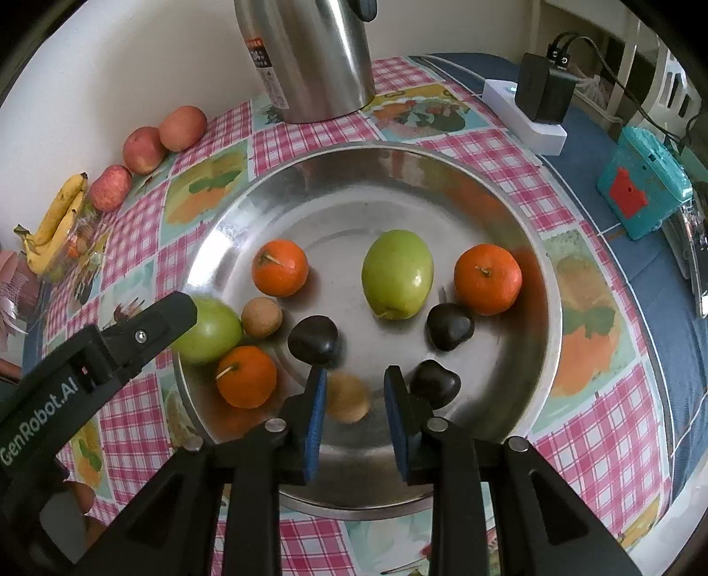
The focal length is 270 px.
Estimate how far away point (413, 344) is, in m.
0.154
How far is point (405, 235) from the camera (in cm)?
14.1
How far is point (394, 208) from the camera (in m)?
0.185
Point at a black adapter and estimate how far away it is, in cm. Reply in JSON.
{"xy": [533, 104], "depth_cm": 15.4}
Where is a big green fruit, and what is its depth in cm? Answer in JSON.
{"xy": [208, 330], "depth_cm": 13.4}
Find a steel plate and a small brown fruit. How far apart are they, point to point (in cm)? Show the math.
Steel plate: at (443, 162), depth ≈ 15.8 cm
Small brown fruit: at (262, 317), depth ≈ 15.3 cm
Difference across the image ≈ 15.3 cm
Depth difference = 15.8 − 15.3 = 0.5 cm
Distance = √(difference across the image² + depth difference²) = √(15.3² + 0.5²) = 15.3 cm
